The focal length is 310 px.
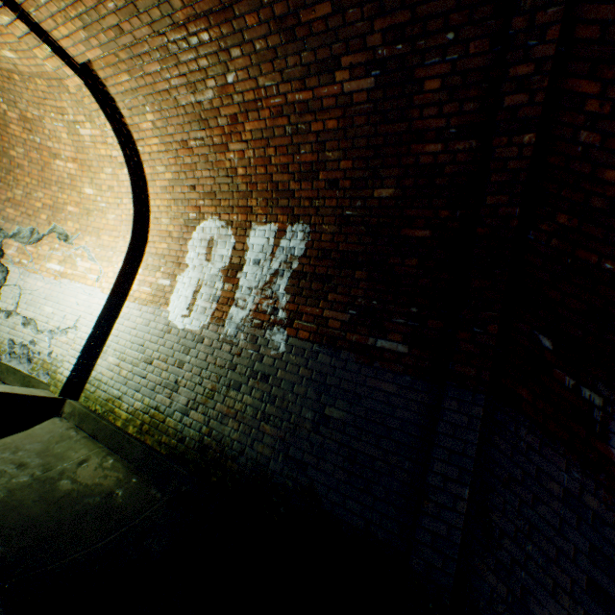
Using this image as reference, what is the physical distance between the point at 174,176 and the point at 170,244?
0.98 metres

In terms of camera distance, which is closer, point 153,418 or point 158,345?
point 153,418

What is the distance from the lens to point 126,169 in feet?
15.1

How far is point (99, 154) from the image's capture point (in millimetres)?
5027

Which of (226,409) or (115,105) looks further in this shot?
(115,105)

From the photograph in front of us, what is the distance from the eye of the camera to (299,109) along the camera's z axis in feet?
10.3

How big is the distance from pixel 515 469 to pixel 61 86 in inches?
276

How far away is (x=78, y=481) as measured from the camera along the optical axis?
3.14 m

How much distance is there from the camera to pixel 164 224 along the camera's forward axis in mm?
4750

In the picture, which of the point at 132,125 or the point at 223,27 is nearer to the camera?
the point at 223,27

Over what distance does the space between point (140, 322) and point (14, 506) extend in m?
2.36

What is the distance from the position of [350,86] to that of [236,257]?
2.25 metres

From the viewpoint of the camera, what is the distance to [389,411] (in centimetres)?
270

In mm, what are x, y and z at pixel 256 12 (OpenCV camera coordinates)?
(-458, -2623, 2738)

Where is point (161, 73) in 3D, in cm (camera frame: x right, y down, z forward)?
(-171, -275, 361)

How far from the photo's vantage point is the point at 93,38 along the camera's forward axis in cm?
344

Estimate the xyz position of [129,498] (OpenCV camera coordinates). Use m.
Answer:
(-1.74, 1.86, 3.00)

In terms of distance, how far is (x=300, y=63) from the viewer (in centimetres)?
289

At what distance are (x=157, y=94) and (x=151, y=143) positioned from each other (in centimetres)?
73

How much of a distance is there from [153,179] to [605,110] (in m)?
5.13

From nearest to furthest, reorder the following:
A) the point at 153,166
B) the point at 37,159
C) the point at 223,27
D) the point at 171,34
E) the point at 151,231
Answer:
the point at 223,27
the point at 171,34
the point at 153,166
the point at 151,231
the point at 37,159

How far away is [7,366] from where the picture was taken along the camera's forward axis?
5016 millimetres

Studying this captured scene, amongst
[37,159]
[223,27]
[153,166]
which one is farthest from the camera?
[37,159]
